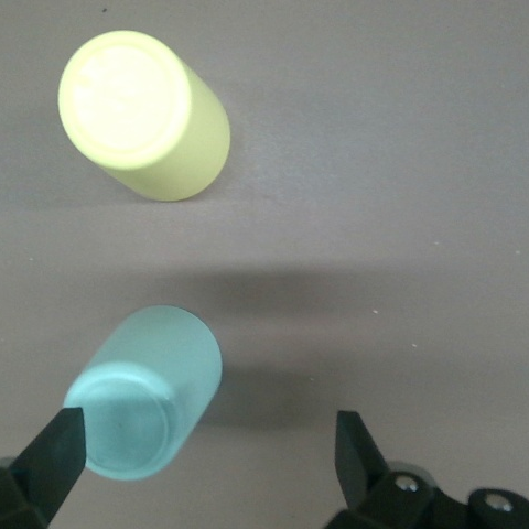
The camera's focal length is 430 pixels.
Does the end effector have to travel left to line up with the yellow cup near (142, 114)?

Yes

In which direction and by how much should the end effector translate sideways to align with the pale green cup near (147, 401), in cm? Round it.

Left 3 cm

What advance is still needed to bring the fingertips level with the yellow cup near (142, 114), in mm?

24 mm

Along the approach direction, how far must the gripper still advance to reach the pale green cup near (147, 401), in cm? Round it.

2 cm

